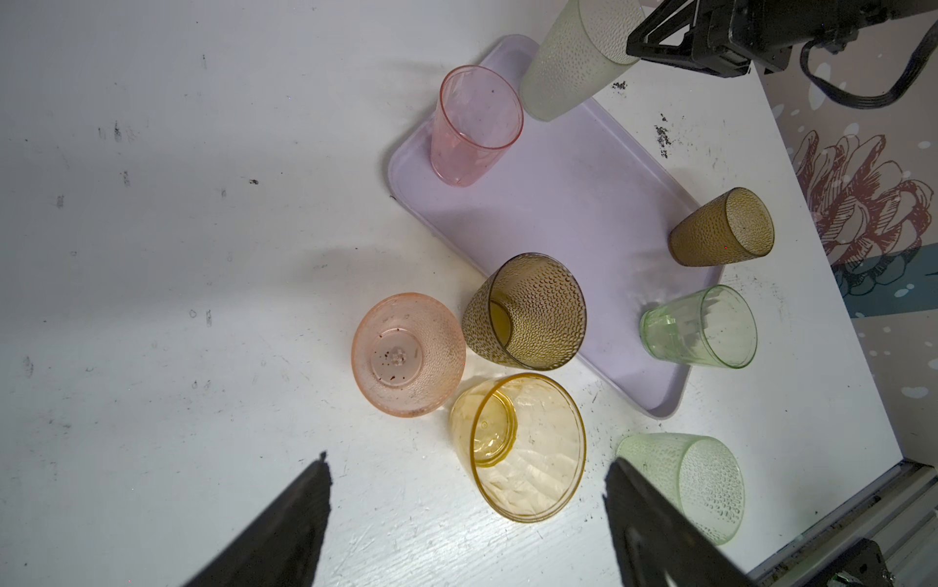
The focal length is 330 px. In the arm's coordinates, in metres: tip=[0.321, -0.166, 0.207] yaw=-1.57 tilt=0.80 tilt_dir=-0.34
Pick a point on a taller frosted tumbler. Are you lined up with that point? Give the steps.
Taller frosted tumbler: at (581, 59)
Where the gripper would land if lowered straight down: (387, 417)
Offset right in the image ≈ 0.142 m
Offset up in the image ≈ 0.283 m
Image right, in the arm's axes = (cos(yaw), sin(yaw)) = (cos(-1.57), sin(-1.57)) = (0.001, -1.000)
Image up, in the arm's axes = (-sin(yaw), cos(yaw)) = (1.000, 0.001)
Move = offset right × image right + offset up × image up = 0.142 × (0.001, -1.000) + 0.283 × (1.000, 0.001) = (0.283, -0.142) m
Goal = tip + move = (0.321, -0.166) + (0.283, -0.142) = (0.604, -0.308) m
Distance to move = √(0.283² + (-0.142)²) = 0.317 m
Lined up (within 0.02 m)? 0.317 ≥ 0.02, so no
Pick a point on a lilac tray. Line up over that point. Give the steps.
Lilac tray: at (578, 198)
Where the gripper would land if lowered straight down: (387, 417)
Offset right in the image ≈ 0.204 m
Offset up in the image ≈ 0.217 m
Image right, in the arm's axes = (cos(yaw), sin(yaw)) = (cos(-1.57), sin(-1.57)) = (0.001, -1.000)
Image up, in the arm's axes = (-sin(yaw), cos(yaw)) = (1.000, 0.001)
Move = offset right × image right + offset up × image up = 0.204 × (0.001, -1.000) + 0.217 × (1.000, 0.001) = (0.217, -0.204) m
Goal = tip + move = (0.321, -0.166) + (0.217, -0.204) = (0.538, -0.370) m
Distance to move = √(0.217² + (-0.204)²) = 0.298 m
Lined up to begin with (within 0.02 m)? 0.298 ≥ 0.02, so no
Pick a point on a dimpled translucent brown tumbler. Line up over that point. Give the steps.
Dimpled translucent brown tumbler: at (728, 233)
Where the gripper would land if lowered straight down: (387, 417)
Offset right in the image ≈ 0.323 m
Offset up in the image ≈ 0.160 m
Image right, in the arm's axes = (cos(yaw), sin(yaw)) = (cos(-1.57), sin(-1.57)) = (0.001, -1.000)
Image up, in the arm's axes = (-sin(yaw), cos(yaw)) = (1.000, 0.001)
Move = offset right × image right + offset up × image up = 0.323 × (0.001, -1.000) + 0.160 × (1.000, 0.001) = (0.160, -0.323) m
Goal = tip + move = (0.321, -0.166) + (0.160, -0.323) = (0.481, -0.489) m
Distance to move = √(0.160² + (-0.323)²) = 0.360 m
Lined up to begin with (within 0.02 m)? 0.360 ≥ 0.02, so no
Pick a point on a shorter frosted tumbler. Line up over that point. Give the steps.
Shorter frosted tumbler: at (689, 465)
Where the gripper would land if lowered straight down: (387, 417)
Offset right in the image ≈ 0.231 m
Offset up in the image ≈ -0.037 m
Image right, in the arm's axes = (cos(yaw), sin(yaw)) = (cos(-1.57), sin(-1.57)) = (0.001, -1.000)
Image up, in the arm's axes = (-sin(yaw), cos(yaw)) = (1.000, 0.001)
Move = offset right × image right + offset up × image up = 0.231 × (0.001, -1.000) + (-0.037) × (1.000, 0.001) = (-0.037, -0.231) m
Goal = tip + move = (0.321, -0.166) + (-0.037, -0.231) = (0.284, -0.397) m
Distance to move = √((-0.037)² + (-0.231)²) = 0.234 m
Lined up to begin with (within 0.02 m)? 0.234 ≥ 0.02, so no
